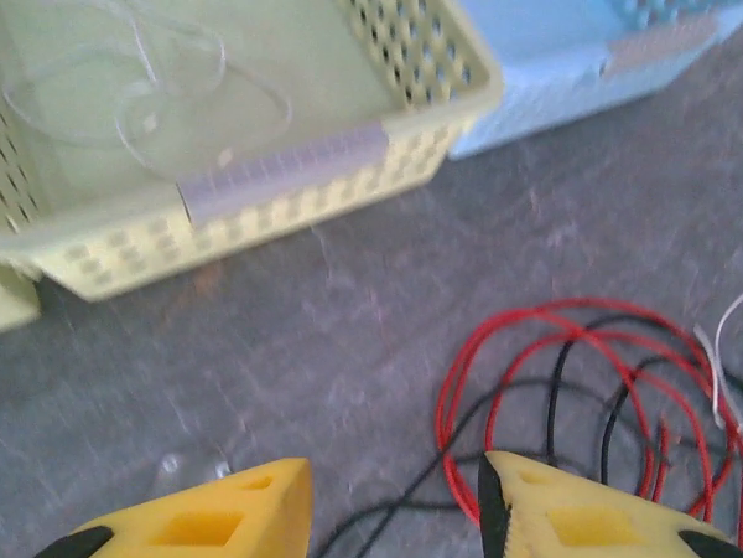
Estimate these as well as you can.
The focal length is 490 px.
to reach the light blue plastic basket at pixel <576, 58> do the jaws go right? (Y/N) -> Y
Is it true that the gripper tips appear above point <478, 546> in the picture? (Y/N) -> Y.
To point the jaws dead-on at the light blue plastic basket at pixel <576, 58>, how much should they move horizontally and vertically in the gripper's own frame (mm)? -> It's 84 mm right and 74 mm up.
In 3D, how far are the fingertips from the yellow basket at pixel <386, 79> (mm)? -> 254 mm in a straight line.
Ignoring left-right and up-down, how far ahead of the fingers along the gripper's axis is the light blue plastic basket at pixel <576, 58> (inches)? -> About 7.3 in along the axis.
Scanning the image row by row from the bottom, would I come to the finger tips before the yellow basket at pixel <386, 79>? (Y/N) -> Y.
